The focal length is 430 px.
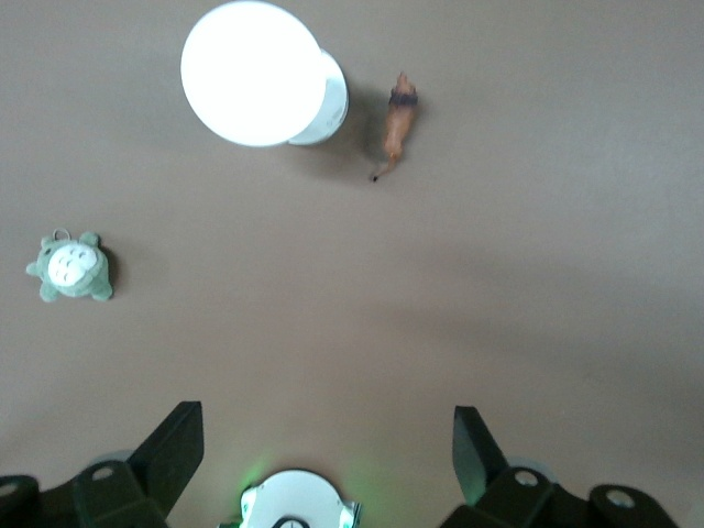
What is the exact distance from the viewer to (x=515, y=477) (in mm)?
105

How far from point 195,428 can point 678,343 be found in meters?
0.71

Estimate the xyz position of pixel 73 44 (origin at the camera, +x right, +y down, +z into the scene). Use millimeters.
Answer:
(-370, -294, 554)

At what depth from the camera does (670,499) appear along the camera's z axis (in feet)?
2.21

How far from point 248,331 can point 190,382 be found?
0.431 ft

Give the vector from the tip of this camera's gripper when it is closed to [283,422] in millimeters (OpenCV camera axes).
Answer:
(-105, 183, 513)

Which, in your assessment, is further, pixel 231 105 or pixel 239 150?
pixel 239 150

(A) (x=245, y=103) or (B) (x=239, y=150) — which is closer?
(A) (x=245, y=103)

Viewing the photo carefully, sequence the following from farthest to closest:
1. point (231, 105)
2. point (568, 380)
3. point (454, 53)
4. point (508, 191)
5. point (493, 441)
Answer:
point (568, 380), point (508, 191), point (454, 53), point (231, 105), point (493, 441)

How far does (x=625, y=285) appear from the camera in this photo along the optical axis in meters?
0.60

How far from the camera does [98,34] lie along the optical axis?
55.0 cm

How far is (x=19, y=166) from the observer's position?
59.6 centimetres

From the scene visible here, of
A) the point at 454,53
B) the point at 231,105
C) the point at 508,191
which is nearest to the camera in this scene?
the point at 231,105

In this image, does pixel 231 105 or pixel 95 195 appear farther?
pixel 95 195

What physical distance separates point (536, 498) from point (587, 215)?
568mm

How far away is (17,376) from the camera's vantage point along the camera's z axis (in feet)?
2.23

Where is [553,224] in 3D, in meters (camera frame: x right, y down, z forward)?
(0.272, -0.060, 0.583)

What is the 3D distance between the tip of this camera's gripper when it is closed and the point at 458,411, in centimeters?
5.1

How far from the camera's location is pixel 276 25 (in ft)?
1.13

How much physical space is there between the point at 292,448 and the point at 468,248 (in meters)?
0.42

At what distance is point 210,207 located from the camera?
1.967 feet

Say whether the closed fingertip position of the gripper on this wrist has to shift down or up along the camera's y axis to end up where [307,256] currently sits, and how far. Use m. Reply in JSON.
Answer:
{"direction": "up", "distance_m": 0.079}

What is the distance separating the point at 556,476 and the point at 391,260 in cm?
44.4

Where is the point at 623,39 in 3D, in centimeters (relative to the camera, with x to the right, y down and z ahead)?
(33.3, -28.6, 52.5)

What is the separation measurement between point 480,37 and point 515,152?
15.0cm

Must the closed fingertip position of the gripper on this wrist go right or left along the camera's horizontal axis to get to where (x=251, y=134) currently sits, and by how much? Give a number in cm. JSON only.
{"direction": "left", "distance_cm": 7.6}

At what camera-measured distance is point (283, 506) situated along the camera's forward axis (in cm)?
65.5
